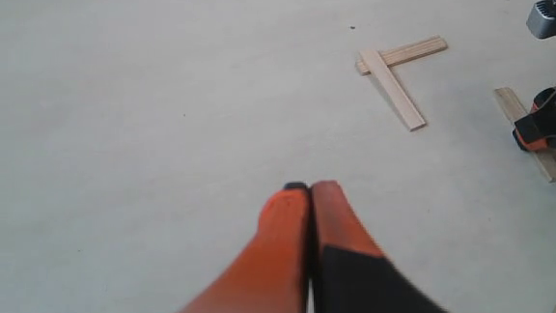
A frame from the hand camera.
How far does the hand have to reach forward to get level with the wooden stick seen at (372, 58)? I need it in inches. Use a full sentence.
Ignoring sideways offset, the wooden stick seen at (372, 58) is ahead of the fingertips along the tool axis by 16 inches.
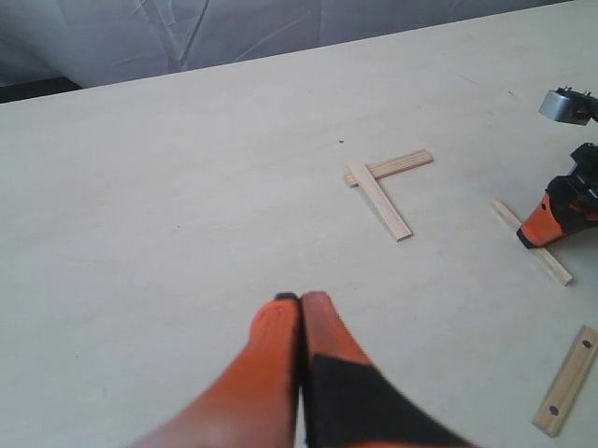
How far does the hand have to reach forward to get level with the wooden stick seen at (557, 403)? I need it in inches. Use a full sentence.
Ignoring sideways offset, the wooden stick seen at (557, 403) is ahead of the fingertips along the tool axis by 8 inches.
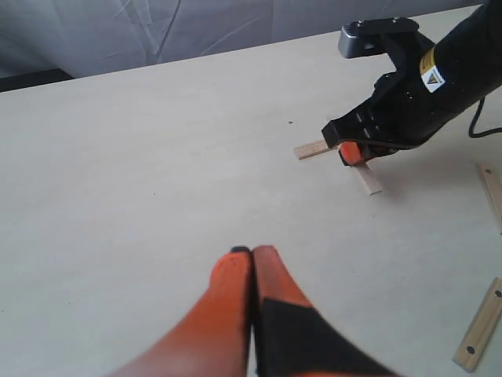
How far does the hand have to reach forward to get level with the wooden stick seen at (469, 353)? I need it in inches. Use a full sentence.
Ignoring sideways offset, the wooden stick seen at (469, 353) is ahead of the fingertips along the tool axis by 8 inches.
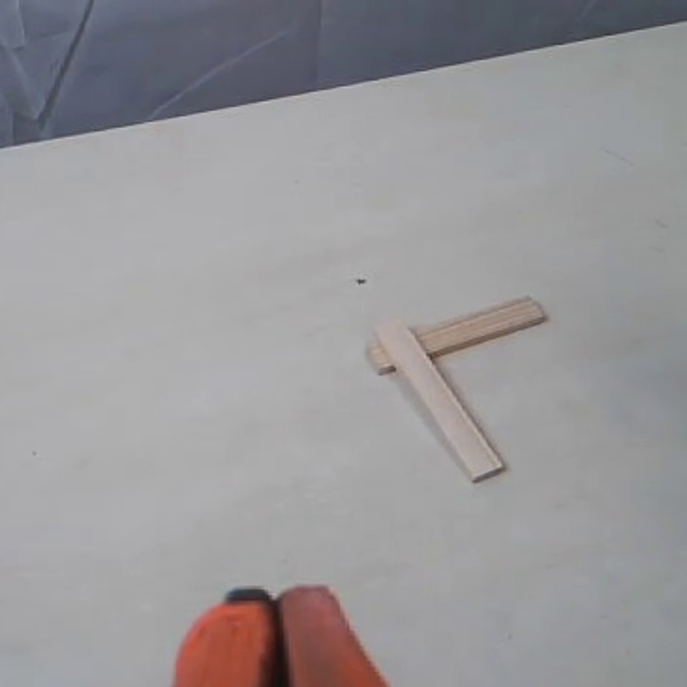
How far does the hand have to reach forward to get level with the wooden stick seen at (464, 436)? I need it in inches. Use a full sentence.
Ignoring sideways offset, the wooden stick seen at (464, 436) is ahead of the fingertips along the tool axis by 14 inches.
